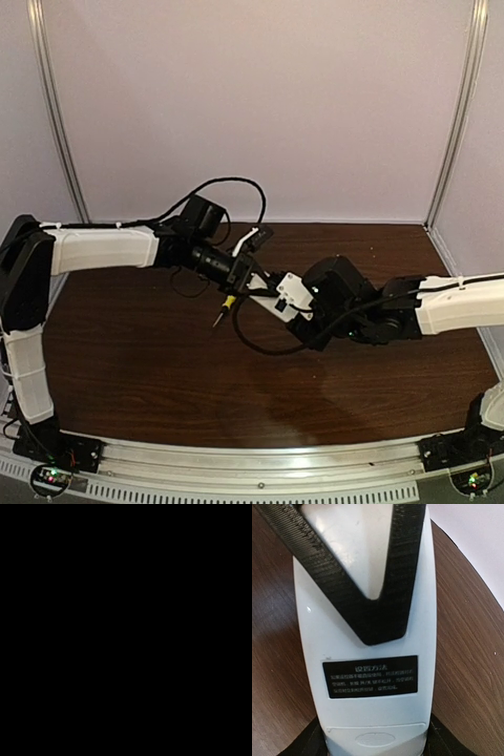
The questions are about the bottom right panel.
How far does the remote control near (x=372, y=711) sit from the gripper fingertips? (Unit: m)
0.03
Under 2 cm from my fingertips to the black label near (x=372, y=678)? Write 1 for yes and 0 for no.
0
